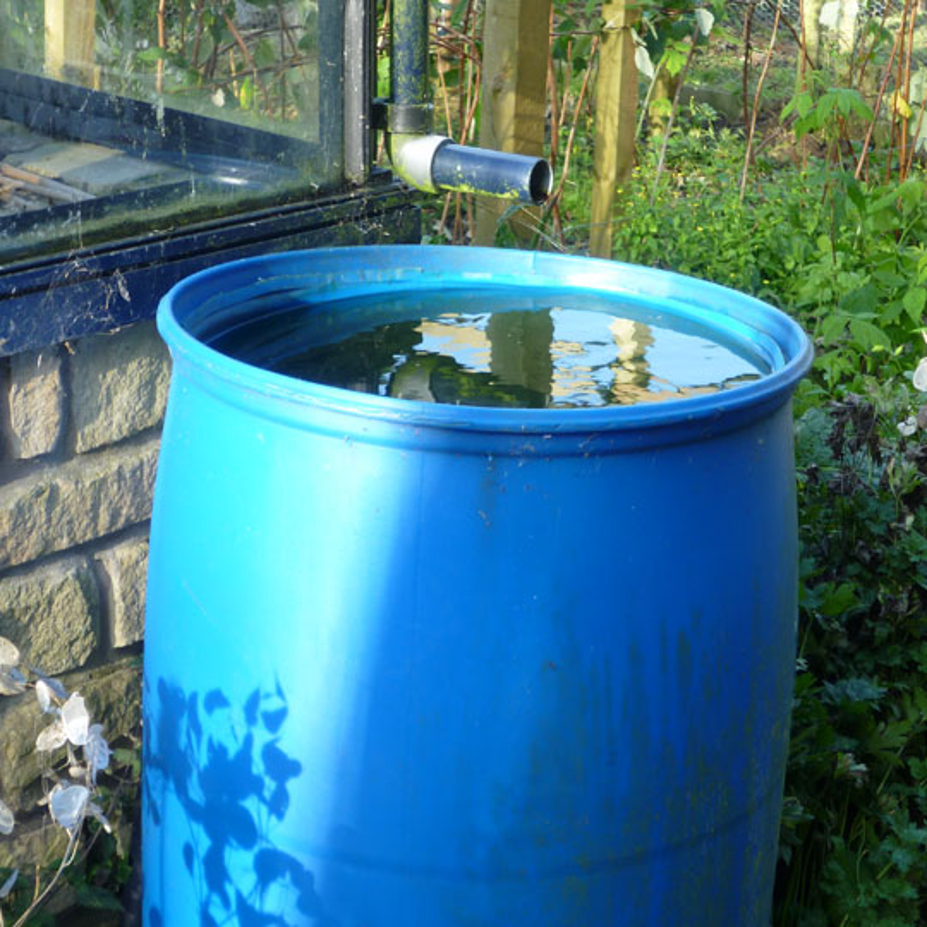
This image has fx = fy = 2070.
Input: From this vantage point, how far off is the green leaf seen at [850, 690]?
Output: Approx. 226.5 cm
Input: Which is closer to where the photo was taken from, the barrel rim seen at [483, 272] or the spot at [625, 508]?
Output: The spot at [625, 508]
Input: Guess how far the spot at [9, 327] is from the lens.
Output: Approx. 179.3 cm
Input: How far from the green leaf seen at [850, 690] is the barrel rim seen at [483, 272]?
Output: Approx. 67.9 cm
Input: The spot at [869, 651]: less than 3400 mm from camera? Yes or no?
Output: Yes
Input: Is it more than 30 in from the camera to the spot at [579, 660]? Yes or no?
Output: Yes
